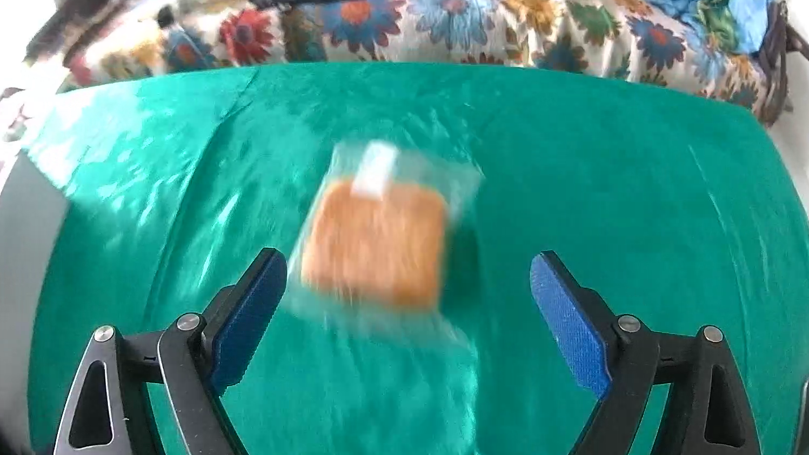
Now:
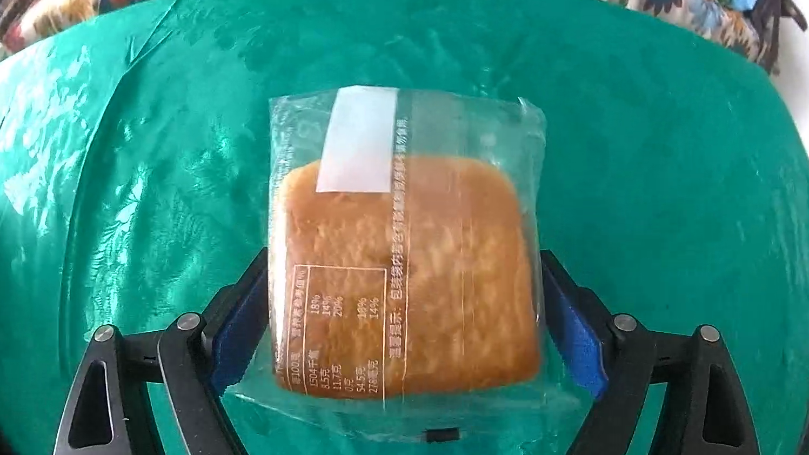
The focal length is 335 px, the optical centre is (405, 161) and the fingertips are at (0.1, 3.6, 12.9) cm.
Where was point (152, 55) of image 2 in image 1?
[239, 114]
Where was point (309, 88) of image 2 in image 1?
[351, 144]
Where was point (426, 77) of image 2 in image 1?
[424, 142]
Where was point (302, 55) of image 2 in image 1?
[347, 124]
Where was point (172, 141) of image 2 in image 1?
[257, 173]
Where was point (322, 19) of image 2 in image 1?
[360, 100]
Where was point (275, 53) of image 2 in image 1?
[329, 122]
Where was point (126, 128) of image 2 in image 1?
[222, 162]
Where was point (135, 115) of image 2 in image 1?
[229, 154]
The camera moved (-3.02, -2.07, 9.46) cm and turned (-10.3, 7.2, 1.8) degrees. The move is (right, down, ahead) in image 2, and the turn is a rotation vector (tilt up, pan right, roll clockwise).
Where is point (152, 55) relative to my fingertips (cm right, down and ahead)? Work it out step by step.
Same point in image 1: (239, 114)
Lens distortion: too large to triangulate
Depth ≈ 17.5 cm
Right of the camera ≈ -17.7 cm
Down from the camera ≈ -7.4 cm
From the fingertips = (right, down, depth) - fingertips = (-17.7, -7.4, 17.5) - (0.1, 3.6, 12.9) = (-17.8, -11.0, 4.6) cm
If I closed now, would that point be between the fingertips? no
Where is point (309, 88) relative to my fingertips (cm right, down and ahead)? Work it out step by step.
Same point in image 1: (351, 144)
Lens distortion: small
Without the rotation = (351, 144) rotated by (10.3, -7.2, -1.8) degrees = (303, 83)
Shift in x = 303 - 309 = -6 px, too small to triangulate
Depth ≈ 16.5 cm
Right of the camera ≈ -4.9 cm
Down from the camera ≈ -3.8 cm
From the fingertips = (right, down, depth) - fingertips = (-4.9, -3.8, 16.5) - (0.1, 3.6, 12.9) = (-5.0, -7.4, 3.6) cm
If I closed now, would that point be between the fingertips? no
